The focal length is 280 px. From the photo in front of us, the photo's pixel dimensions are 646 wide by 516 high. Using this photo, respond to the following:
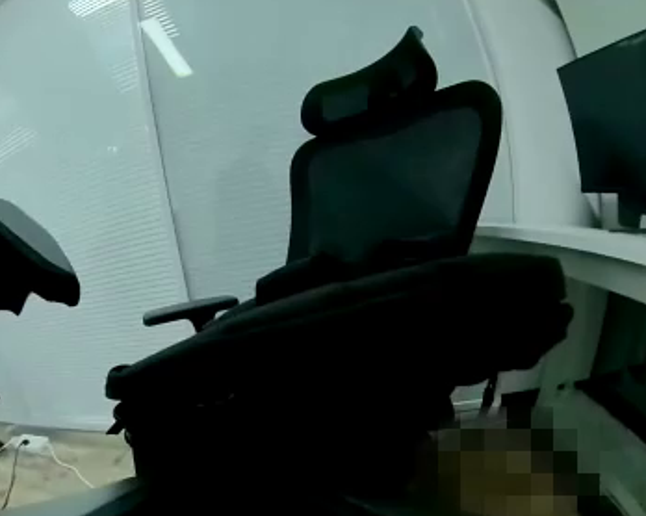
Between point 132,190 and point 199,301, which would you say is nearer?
point 199,301

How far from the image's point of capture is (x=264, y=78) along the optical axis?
886 millimetres

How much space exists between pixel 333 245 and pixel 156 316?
1.447ft

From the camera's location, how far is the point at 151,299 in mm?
884

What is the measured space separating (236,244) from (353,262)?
18.07 inches

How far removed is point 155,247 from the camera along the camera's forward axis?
87.4cm

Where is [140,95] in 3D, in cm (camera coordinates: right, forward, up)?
(-57.2, 82.5, 61.1)

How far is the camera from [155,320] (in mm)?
556

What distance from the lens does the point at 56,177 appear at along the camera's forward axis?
2.592 ft

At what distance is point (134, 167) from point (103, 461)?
47.40 inches

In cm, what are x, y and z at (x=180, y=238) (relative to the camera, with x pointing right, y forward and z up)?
(-46.8, 88.5, 8.4)

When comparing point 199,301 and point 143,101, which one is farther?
point 143,101

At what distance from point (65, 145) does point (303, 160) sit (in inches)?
35.21

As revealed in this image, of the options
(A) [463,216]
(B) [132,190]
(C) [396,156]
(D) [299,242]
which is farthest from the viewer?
(B) [132,190]

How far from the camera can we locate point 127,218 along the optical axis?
851mm

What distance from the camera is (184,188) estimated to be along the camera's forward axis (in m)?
0.875

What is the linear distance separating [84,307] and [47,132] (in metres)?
0.747

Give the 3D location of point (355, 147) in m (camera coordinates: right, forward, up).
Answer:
(0.079, 0.668, 0.247)

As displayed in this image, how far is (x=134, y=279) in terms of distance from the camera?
0.869 meters

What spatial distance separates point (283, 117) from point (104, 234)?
742mm

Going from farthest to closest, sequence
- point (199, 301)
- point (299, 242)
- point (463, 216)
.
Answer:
1. point (299, 242)
2. point (199, 301)
3. point (463, 216)

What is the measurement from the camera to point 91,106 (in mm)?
797

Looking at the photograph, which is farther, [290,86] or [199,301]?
[290,86]
